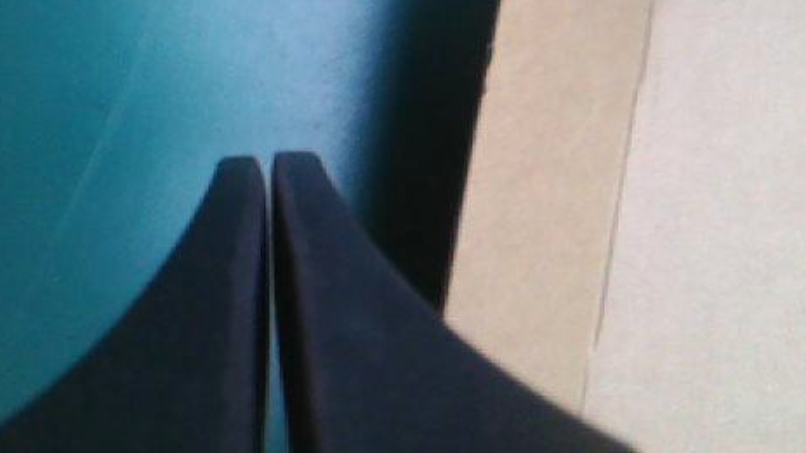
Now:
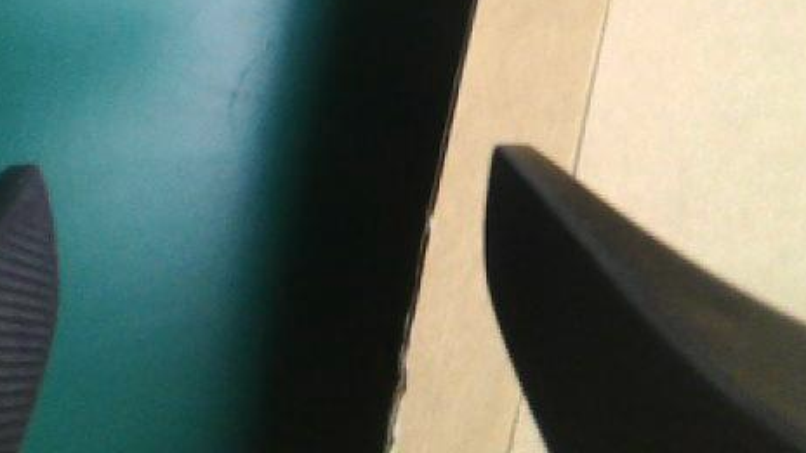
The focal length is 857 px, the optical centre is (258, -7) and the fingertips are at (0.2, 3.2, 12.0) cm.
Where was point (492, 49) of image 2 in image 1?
[490, 200]
